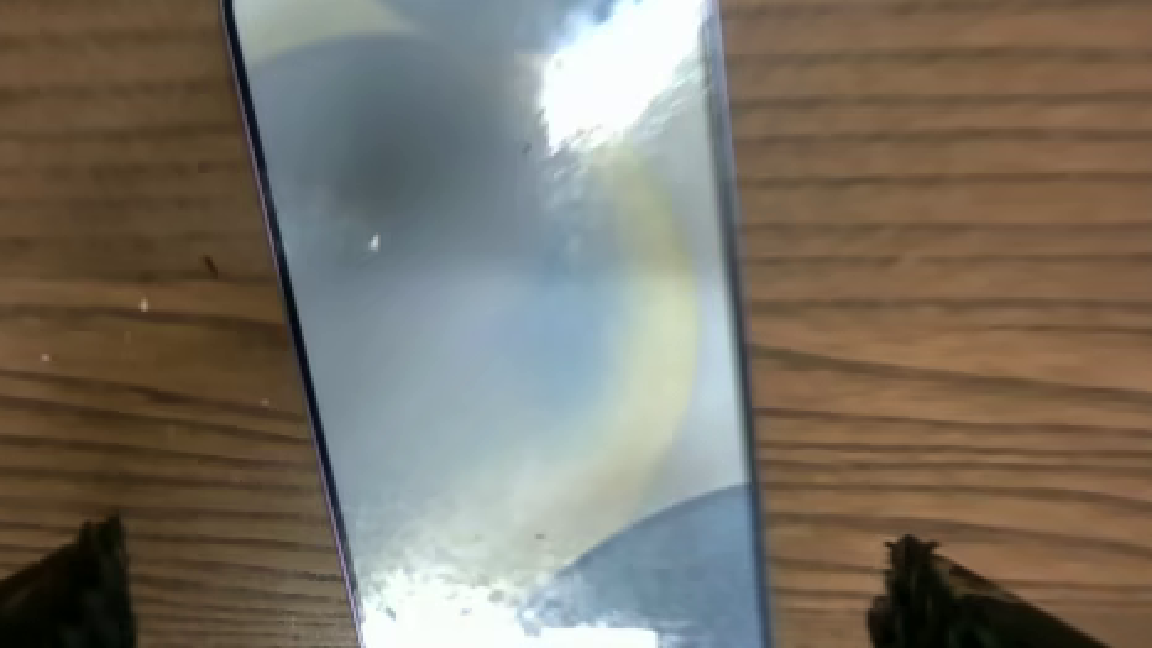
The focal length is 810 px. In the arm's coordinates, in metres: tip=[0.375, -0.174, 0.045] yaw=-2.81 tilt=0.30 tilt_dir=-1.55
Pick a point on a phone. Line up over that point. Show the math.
Phone: at (515, 327)
Where the gripper would land: (486, 454)
Error right in the picture: about 0.005 m
Error up in the picture: about 0.023 m
Picture right, in the arm's axes = (cos(yaw), sin(yaw)) = (cos(-2.81), sin(-2.81)) = (-0.946, -0.326)
Picture up, in the arm's axes = (-sin(yaw), cos(yaw)) = (0.326, -0.946)
Move = error right * picture right + error up * picture up = 0.005 * (-0.946, -0.326) + 0.023 * (0.326, -0.946) = (0.003, -0.023) m
Goal = tip + move = (0.375, -0.174) + (0.003, -0.023) = (0.378, -0.197) m
Length of the move = sqrt(0.003^2 + (-0.023)^2) = 0.023 m
Lined up before the move (within 0.02 m)? 0.023 >= 0.02, so no
